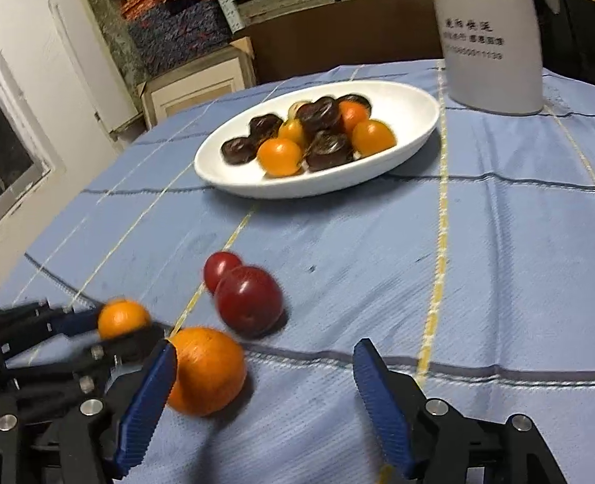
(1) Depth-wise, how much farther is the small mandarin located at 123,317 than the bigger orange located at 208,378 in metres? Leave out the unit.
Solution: 0.044
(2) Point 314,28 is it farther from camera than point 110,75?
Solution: No
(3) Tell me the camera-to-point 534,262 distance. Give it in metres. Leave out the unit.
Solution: 0.152
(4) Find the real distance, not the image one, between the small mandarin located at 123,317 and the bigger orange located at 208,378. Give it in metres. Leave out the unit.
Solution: 0.081
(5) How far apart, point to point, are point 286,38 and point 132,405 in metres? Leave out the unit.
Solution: 1.250
